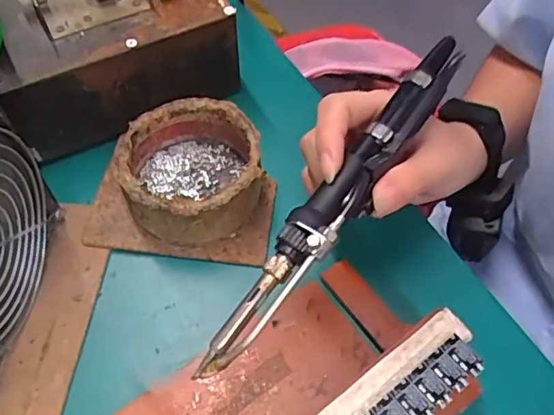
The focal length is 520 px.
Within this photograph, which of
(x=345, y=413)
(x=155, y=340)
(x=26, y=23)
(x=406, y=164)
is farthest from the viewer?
(x=26, y=23)

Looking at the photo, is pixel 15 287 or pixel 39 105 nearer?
pixel 15 287

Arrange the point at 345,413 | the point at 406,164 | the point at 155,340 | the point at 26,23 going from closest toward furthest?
the point at 345,413 < the point at 406,164 < the point at 155,340 < the point at 26,23

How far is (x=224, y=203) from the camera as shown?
11.07 inches

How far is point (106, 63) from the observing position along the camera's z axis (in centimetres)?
30.3

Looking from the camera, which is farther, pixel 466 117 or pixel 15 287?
pixel 466 117

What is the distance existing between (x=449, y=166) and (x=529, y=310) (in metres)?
0.16

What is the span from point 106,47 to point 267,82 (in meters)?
0.12

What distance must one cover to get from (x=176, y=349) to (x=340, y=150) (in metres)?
0.14

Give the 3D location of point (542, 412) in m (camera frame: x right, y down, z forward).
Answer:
(0.141, 0.109, 0.274)

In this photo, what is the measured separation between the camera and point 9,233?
0.26 meters

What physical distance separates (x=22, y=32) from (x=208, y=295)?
191 mm

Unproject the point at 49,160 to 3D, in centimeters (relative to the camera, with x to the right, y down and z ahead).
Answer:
(-14.9, -3.1, 33.9)

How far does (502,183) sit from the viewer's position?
1.161 ft

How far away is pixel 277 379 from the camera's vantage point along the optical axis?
265 millimetres

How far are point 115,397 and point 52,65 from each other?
185mm

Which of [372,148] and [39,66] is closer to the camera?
[372,148]

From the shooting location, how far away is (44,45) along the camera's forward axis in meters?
0.30

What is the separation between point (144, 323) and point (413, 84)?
193 millimetres

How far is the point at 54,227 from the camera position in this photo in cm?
31.3

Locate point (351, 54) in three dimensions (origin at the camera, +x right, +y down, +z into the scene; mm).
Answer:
(104, -215, 728)

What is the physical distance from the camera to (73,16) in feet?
1.02

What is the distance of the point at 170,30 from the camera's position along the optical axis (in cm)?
31.1
